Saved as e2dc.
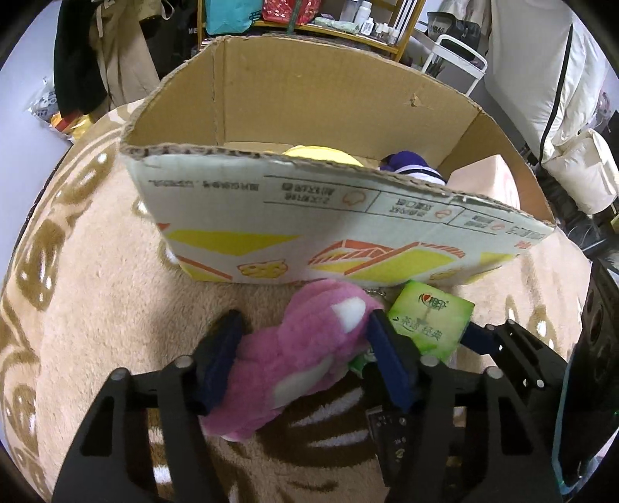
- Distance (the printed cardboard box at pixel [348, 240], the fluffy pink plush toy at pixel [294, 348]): 5.2 centimetres
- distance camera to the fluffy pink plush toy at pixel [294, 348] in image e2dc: 9.5 centimetres
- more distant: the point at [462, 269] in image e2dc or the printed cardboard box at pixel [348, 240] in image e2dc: the point at [462, 269] in image e2dc
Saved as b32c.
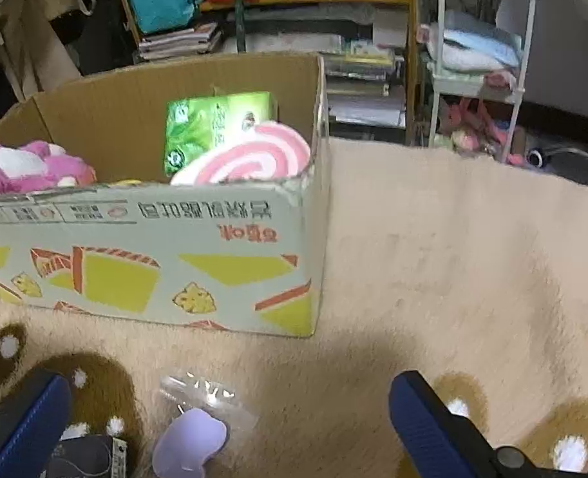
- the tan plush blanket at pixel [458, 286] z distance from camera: 24.2 centimetres
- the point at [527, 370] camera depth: 20.0 centimetres
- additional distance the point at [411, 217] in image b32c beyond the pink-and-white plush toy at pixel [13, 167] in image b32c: 8.1 centimetres
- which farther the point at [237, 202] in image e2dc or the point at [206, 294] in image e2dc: the point at [206, 294] in image e2dc
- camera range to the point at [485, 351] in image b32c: 21.1 centimetres
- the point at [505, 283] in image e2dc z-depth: 20.8 centimetres
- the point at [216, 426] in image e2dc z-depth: 7.5 centimetres
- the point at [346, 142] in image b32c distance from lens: 36.9 centimetres
